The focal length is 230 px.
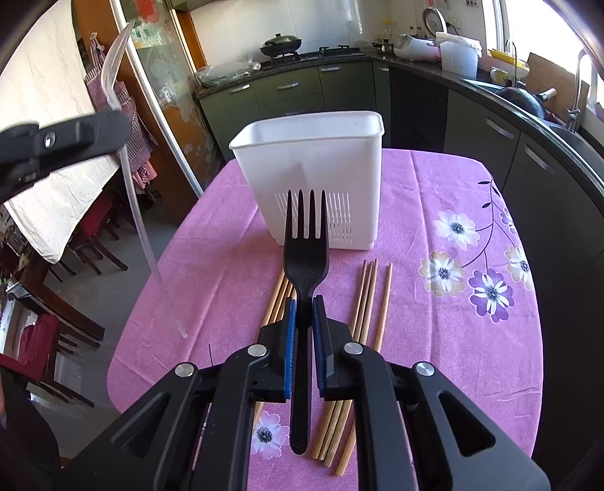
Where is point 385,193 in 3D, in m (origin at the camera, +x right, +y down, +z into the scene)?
(0.137, -0.090, 0.348)

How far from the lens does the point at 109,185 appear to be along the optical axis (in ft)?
4.54

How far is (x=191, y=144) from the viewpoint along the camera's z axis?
1.26m

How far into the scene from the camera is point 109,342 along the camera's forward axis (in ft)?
3.56

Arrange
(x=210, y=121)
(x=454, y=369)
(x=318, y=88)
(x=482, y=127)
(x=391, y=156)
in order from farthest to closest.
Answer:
(x=210, y=121)
(x=318, y=88)
(x=482, y=127)
(x=391, y=156)
(x=454, y=369)

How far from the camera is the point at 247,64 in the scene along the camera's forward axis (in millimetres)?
1287

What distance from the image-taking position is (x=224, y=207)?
411 mm

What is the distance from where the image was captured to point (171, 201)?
4.537 feet

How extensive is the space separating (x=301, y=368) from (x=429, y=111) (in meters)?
1.21

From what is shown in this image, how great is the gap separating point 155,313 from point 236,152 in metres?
0.26

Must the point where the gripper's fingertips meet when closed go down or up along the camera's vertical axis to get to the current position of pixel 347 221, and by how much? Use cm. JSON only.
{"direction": "up", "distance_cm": 6.7}

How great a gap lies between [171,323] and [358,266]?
0.26 metres

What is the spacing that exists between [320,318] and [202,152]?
1.65 metres

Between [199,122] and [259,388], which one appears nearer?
[259,388]

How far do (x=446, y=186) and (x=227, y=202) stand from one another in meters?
0.40

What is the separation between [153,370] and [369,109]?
191.7 centimetres

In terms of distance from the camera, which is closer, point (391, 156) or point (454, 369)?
point (454, 369)

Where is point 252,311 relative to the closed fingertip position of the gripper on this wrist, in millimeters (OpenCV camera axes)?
(-58, 38, 140)

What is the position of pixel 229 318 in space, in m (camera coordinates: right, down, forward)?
(-0.087, 0.085, 0.269)

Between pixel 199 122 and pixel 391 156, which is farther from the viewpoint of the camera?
pixel 199 122

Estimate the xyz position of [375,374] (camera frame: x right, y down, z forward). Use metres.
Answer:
(0.025, 0.041, 0.066)

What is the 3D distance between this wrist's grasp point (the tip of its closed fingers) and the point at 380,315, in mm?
138

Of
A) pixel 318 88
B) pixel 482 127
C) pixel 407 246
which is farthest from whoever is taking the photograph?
pixel 318 88

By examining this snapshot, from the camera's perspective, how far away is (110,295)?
133.7cm

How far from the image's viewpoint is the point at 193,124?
129.7 centimetres

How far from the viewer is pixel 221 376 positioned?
0.07m

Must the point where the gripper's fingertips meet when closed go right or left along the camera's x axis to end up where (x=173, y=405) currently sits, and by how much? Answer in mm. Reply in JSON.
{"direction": "left", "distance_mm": 39}
